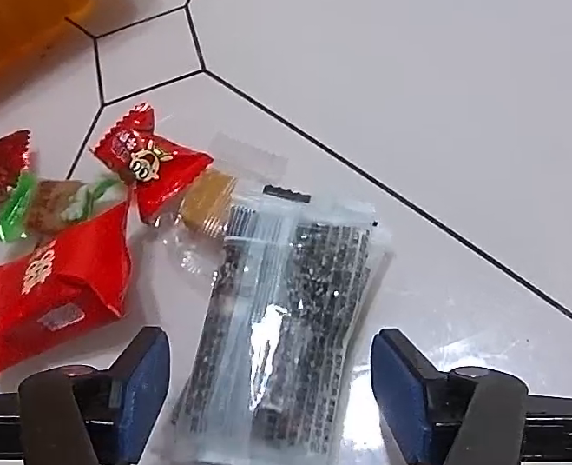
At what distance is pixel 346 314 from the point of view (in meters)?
0.162

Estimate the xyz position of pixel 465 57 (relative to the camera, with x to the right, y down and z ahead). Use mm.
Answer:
(71, -67, 242)

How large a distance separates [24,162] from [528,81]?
0.196m

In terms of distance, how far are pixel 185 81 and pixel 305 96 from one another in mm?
52

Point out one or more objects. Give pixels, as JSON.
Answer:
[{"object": "crinkly clear flat packet", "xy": [283, 342]}]

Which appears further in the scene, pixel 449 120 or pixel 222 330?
pixel 449 120

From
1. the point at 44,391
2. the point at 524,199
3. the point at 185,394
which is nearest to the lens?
the point at 44,391

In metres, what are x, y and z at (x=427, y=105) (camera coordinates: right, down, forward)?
(0.052, -0.046, 0.233)

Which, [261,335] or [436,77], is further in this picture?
[436,77]

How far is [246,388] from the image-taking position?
160 mm

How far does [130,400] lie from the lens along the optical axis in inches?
3.95

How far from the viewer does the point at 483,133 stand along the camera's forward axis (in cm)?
22.3

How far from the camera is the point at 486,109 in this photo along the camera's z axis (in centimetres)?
22.8

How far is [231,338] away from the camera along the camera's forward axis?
6.41 inches

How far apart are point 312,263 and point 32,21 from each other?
0.196 m

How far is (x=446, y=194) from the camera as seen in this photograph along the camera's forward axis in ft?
0.701

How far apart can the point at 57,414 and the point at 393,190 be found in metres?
0.156

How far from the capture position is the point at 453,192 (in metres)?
0.214
